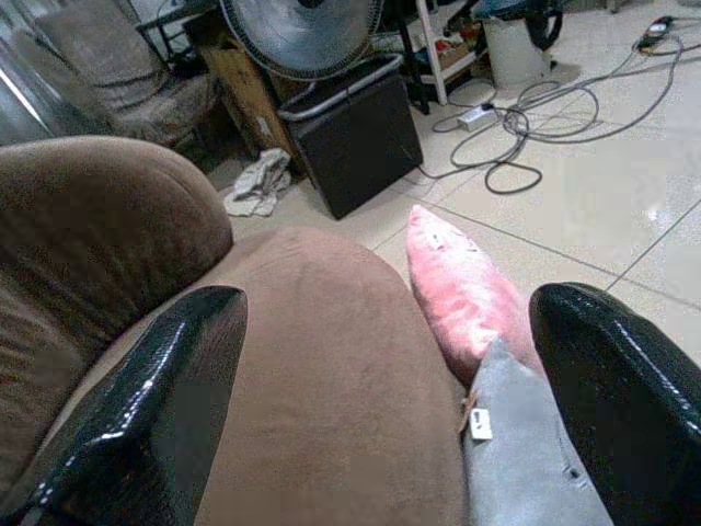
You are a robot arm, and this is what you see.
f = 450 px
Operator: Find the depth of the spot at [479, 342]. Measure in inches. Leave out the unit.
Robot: 18.2
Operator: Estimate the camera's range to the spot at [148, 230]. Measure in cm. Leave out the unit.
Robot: 68.1
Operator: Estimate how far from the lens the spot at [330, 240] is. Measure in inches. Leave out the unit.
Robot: 26.3
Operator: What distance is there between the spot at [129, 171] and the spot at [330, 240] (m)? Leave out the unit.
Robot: 0.311
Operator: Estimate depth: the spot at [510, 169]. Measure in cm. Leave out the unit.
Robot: 128.6
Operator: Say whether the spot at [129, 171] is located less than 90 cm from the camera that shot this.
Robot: Yes.
